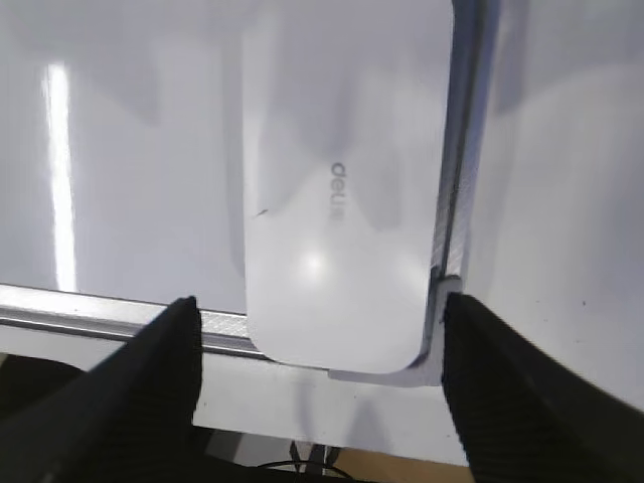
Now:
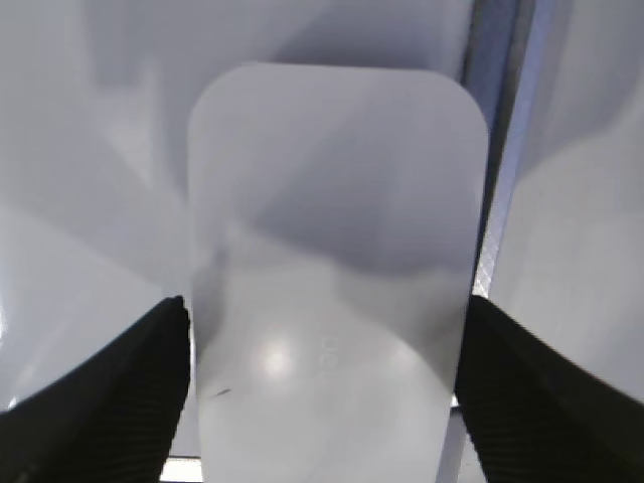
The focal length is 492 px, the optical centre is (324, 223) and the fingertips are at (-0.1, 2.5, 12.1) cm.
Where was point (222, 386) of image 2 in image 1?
[261, 208]
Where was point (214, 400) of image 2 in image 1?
[256, 219]
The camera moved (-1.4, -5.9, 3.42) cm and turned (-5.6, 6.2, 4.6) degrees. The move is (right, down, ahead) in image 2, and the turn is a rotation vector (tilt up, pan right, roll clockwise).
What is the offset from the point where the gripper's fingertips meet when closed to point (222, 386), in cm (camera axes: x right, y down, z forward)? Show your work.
Match in image 1: (261, 208)
Lens distortion: small
Corrected for the turn = (261, 208) rotated by (5.6, -6.2, -4.6) degrees = (202, 166)
Disparity in y = 166 - 386 = -220 px
Pixels from centre = 166 - 223 = -57 px
Depth = (focal length * move down - pixels from centre * move ahead) / disparity = (492 * (-5.9) - (-57) * 3.42) / (-220) = (-2902.8 - (-194.94)) / (-220) = -2707.86 / (-220) = 12.3 cm
Right of the camera = (x - centre x) * depth / focal length = (222 - 324) * 12.3 / 492 = -2.6 cm
Down from the camera = (y - centre y) * depth / focal length = (386 - 223) * 12.3 / 492 = 4.1 cm
From the fingertips = (right, down, depth) - fingertips = (-2.6, 4.1, 12.3) - (-0.1, 2.5, 12.1) = (-2.5, 1.6, 0.2) cm
Would the fingertips close on that exact spot? maybe
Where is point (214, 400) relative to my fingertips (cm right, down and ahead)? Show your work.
Match in image 1: (256, 219)
Lens distortion: small
Corrected for the turn = (256, 219) rotated by (5.6, -6.2, -4.6) degrees = (198, 178)
Disparity in y = 178 - 400 = -222 px
Pixels from centre = 178 - 223 = -45 px
Depth = (focal length * move down - pixels from centre * move ahead) / disparity = (492 * (-5.9) - (-45) * 3.42) / (-222) = (-2902.8 - (-153.9)) / (-222) = -2748.9 / (-222) = 12.4 cm
Right of the camera = (x - centre x) * depth / focal length = (214 - 324) * 12.4 / 492 = -2.8 cm
Down from the camera = (y - centre y) * depth / focal length = (400 - 223) * 12.4 / 492 = 4.5 cm
From the fingertips = (right, down, depth) - fingertips = (-2.8, 4.5, 12.4) - (-0.1, 2.5, 12.1) = (-2.7, 2.0, 0.3) cm
Would the fingertips close on that exact spot? no
